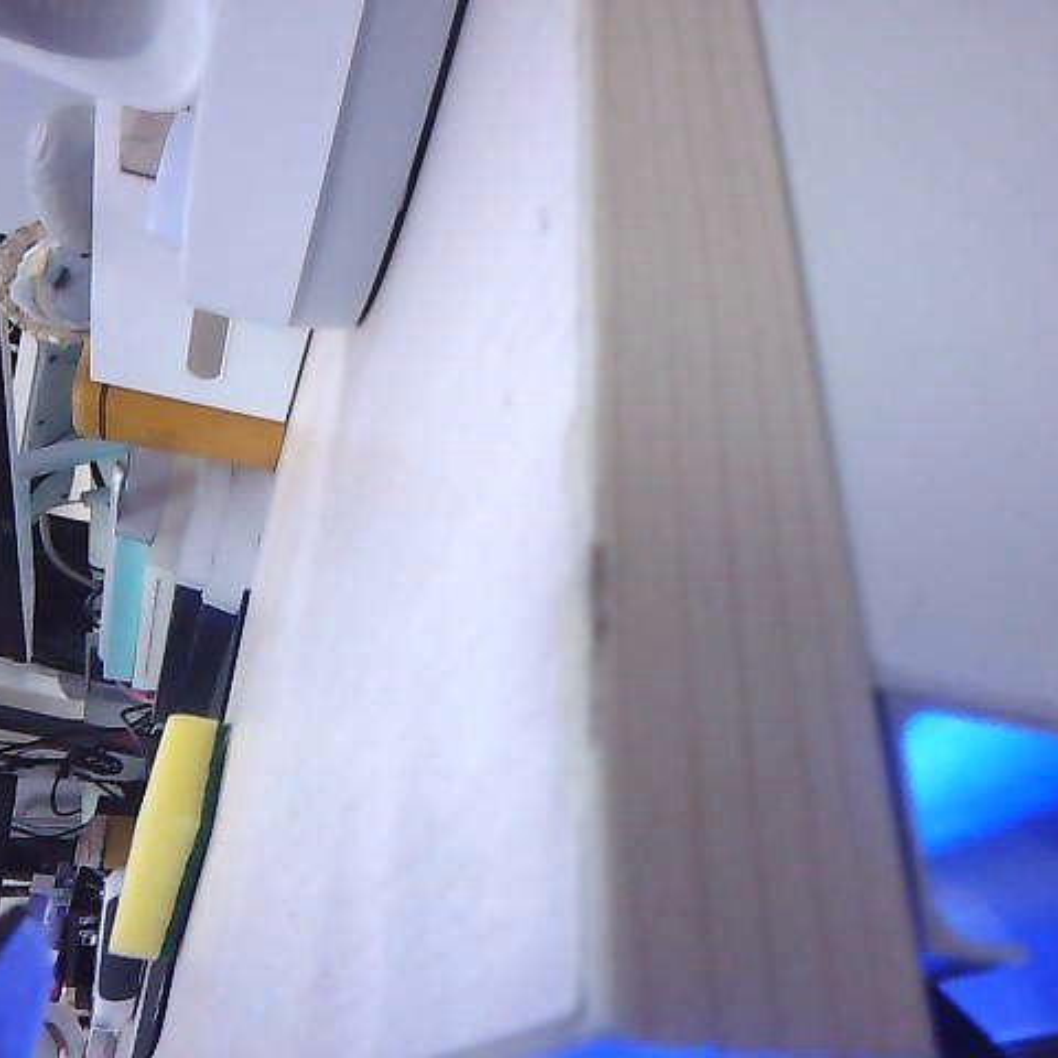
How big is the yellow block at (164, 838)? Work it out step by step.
True size: about 12.2 cm
Edges: (130, 956), (200, 717)
Apparent size = sqrt((200 - 130)^2 + (956 - 717)^2) = 249 px
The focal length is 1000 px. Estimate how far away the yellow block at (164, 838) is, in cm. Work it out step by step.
Depth = focal length * true size / apparent size = 1000 * 12.2 / 249 = 49.0 cm
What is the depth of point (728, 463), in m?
0.083
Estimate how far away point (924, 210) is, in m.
0.108
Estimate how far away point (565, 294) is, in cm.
9.4
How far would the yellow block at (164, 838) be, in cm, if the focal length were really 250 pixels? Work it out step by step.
Depth = focal length * true size / apparent size = 250 * 12.2 / 249 = 12.2 cm
